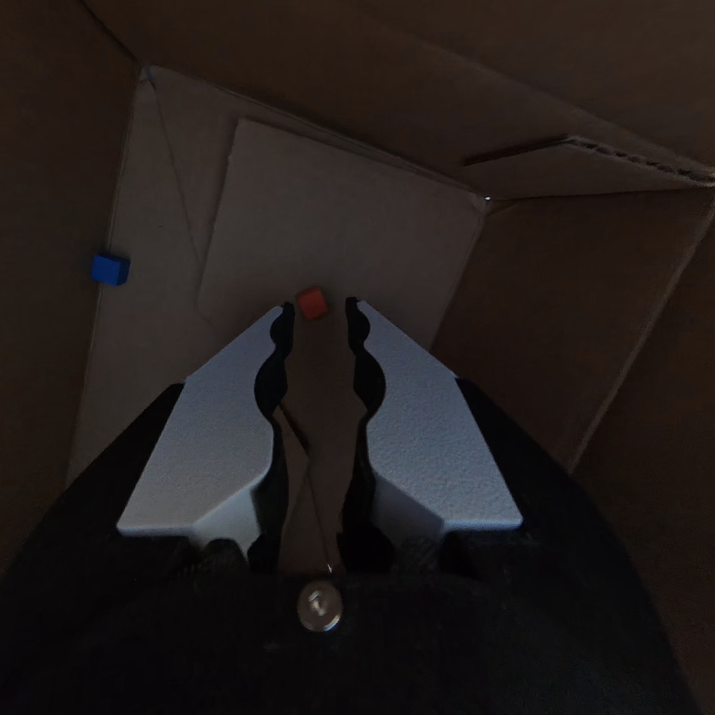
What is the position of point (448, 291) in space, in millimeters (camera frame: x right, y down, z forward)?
(43, -34, 188)

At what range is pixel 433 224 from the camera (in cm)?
17.3

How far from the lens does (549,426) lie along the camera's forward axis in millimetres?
120

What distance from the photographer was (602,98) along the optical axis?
7.0 centimetres

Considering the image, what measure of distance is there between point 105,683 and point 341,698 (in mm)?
27

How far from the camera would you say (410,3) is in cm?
5.7

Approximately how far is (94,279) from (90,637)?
14.0cm

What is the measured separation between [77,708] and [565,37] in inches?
4.15

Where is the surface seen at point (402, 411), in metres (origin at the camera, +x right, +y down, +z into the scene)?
(0.009, 0.011, 0.088)

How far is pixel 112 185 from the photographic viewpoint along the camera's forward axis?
0.136 m

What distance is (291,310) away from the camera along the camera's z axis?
126 millimetres

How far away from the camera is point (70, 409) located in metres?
0.158

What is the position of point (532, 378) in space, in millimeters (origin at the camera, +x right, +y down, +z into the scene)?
(56, 5, 130)

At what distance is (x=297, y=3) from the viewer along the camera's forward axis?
65 mm

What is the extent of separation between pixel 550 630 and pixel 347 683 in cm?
2.6

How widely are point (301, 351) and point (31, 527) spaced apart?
0.444 ft

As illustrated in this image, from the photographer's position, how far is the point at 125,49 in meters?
0.115
